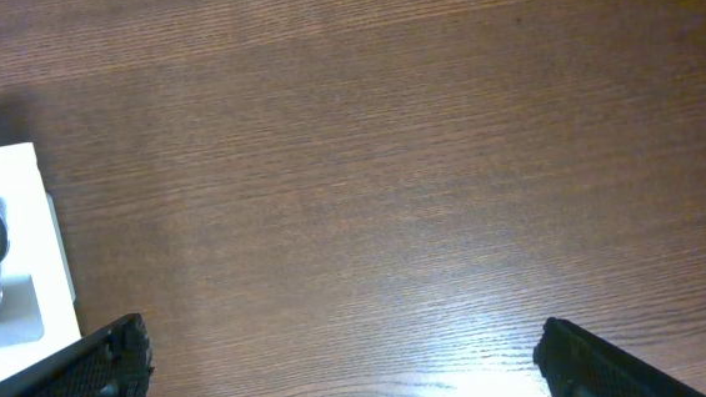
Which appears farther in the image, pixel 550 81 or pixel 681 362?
pixel 681 362

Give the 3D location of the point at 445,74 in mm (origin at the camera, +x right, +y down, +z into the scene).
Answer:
(67, -90, 292)

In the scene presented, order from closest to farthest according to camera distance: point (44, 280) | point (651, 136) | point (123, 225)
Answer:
point (44, 280), point (123, 225), point (651, 136)

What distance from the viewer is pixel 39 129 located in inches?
10.84

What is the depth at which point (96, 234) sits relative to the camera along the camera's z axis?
283 millimetres

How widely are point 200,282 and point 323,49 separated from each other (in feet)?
0.62

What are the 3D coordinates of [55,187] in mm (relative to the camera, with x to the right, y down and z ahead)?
(-210, -7, 279)

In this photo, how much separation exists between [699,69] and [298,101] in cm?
30.0

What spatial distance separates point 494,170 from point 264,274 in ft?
0.60

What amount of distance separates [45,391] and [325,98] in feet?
0.82

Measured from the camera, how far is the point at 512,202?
302 millimetres

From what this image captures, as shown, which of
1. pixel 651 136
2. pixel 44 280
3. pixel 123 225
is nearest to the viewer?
pixel 44 280

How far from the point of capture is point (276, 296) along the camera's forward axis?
295mm

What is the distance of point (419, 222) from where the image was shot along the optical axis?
0.977ft

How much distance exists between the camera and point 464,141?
0.30m

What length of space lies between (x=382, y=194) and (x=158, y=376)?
21.1cm

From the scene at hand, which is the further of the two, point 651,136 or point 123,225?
point 651,136

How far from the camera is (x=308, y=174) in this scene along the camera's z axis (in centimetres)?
29.0

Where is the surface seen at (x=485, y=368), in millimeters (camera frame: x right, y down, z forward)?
(99, 128, 309)

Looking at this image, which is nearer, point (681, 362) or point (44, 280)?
point (44, 280)

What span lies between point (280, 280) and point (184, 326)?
77 millimetres

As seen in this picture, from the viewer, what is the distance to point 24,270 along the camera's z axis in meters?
0.26

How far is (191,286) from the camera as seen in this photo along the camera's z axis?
290 mm
